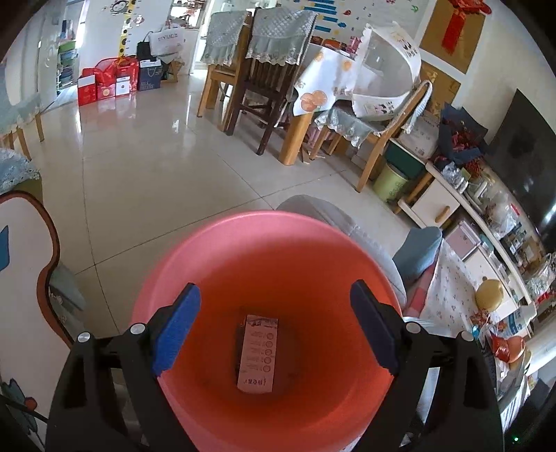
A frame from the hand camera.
How far is the point at (x=340, y=149) from where the picture was taken?
[A] 324 centimetres [B] 170 centimetres [C] 90 centimetres
Answer: [B]
What depth does the camera see the point at (x=425, y=208) at?
[A] 215 centimetres [B] 115 centimetres
Answer: [B]
depth of the point at (x=331, y=223) relative to the point at (x=266, y=252), how much more
[A] 2 centimetres [B] 8 centimetres [C] 4 centimetres [D] 13 centimetres
Answer: [B]
So how far away from us is the point at (x=345, y=72) in this picture?
[A] 83 centimetres [B] 57 centimetres
Answer: [A]
Quick one: depth of the point at (x=376, y=129)?
[A] 108 centimetres [B] 63 centimetres
Answer: [A]
What's the camera's distance to the point at (x=256, y=147)?
[A] 138 centimetres [B] 83 centimetres
Answer: [A]
Could you work out the distance between the point at (x=256, y=147) and the point at (x=340, y=149)?
[A] 166 centimetres [B] 78 centimetres
Answer: [B]
